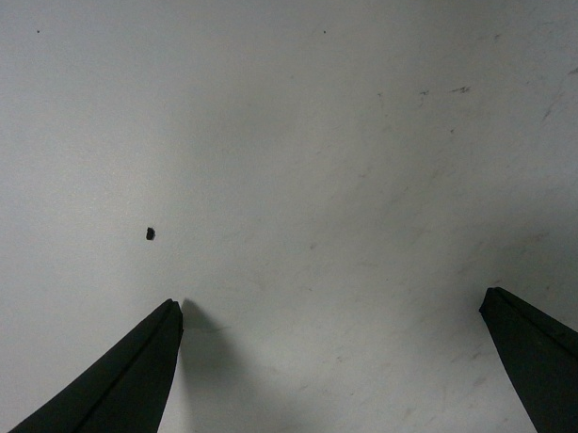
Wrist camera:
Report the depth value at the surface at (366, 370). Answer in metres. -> 0.102 metres
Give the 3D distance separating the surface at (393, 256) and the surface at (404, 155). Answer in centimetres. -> 2.7 centimetres
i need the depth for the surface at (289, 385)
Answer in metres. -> 0.102 metres
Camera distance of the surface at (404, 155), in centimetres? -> 10.0 centimetres
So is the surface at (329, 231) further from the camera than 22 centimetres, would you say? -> No
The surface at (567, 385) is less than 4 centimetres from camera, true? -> No
